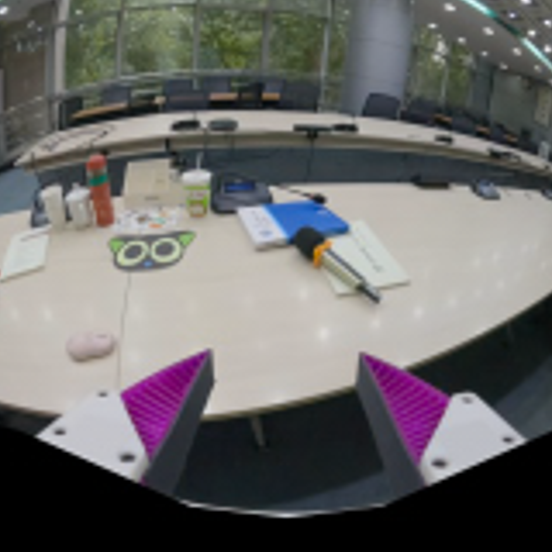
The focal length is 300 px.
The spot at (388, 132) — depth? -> Looks like 2281mm.
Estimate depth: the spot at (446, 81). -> Roughly 5579mm from the viewpoint.
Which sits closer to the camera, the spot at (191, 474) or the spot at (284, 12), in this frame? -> the spot at (191, 474)
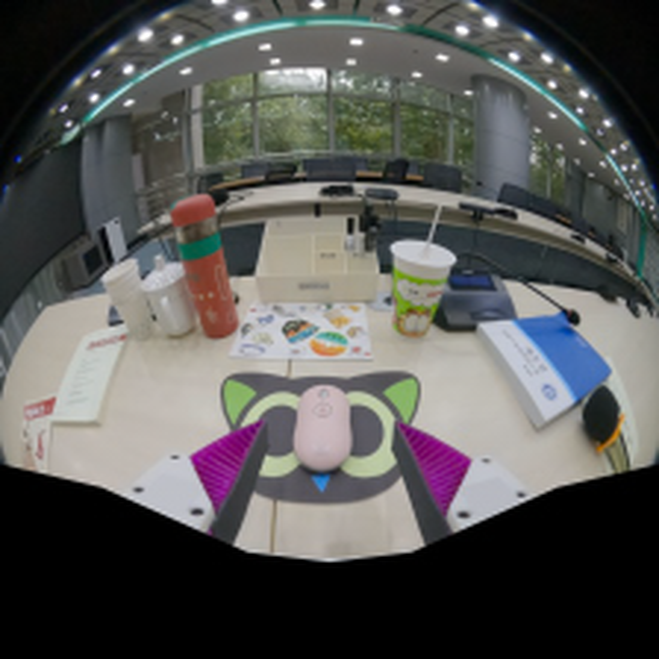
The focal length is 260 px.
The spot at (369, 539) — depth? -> Looks like 171mm.
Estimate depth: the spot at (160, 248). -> Roughly 3277mm from the viewpoint.
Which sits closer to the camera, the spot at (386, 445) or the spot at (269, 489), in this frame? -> the spot at (269, 489)
